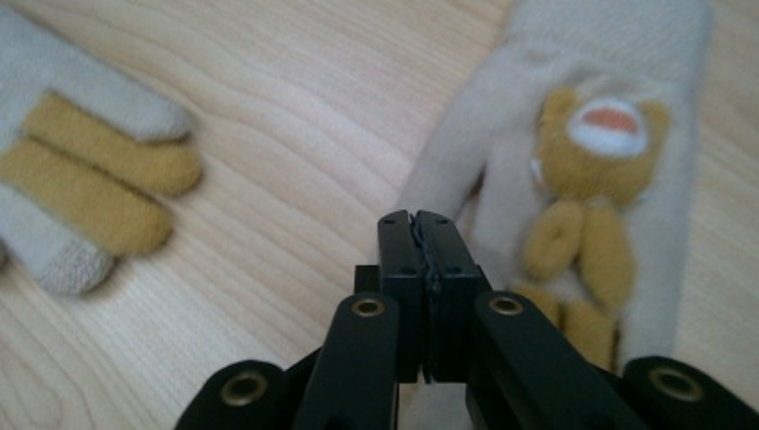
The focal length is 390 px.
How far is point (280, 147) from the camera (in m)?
0.155
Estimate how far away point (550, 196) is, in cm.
12.9
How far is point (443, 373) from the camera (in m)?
0.076
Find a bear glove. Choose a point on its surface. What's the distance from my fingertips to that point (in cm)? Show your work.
Where the fingertips would meet: pixel (409, 237), depth ≈ 11.2 cm
Bear glove: pixel (611, 135), depth ≈ 11.6 cm
Forward = object depth - fingertip depth = 11.6 - 11.2 = 0.4 cm
Right of the fingertips ≈ 6.1 cm
Down from the fingertips ≈ -3.0 cm
Distance = √(forward² + right² + down²) = √(0.4² + 6.1² + (-3.0)²) = 6.8 cm
